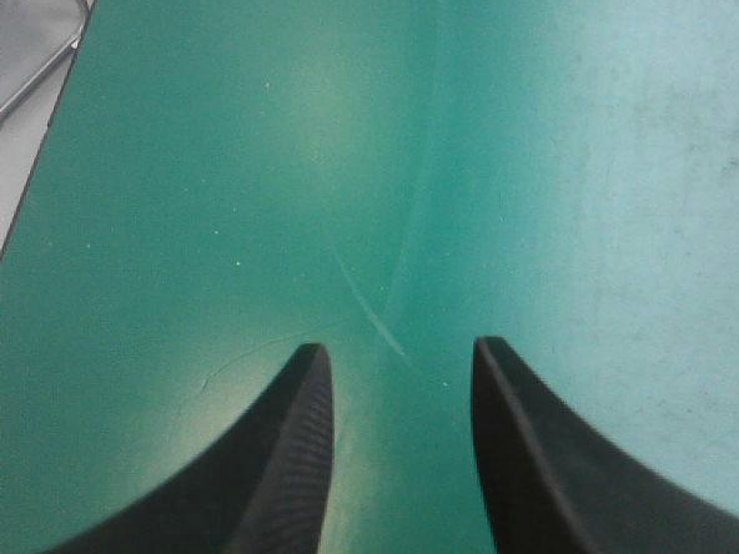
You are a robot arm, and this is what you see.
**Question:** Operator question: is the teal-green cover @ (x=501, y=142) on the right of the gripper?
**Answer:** yes

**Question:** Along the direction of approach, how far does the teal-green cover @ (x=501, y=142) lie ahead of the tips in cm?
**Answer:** 16.8

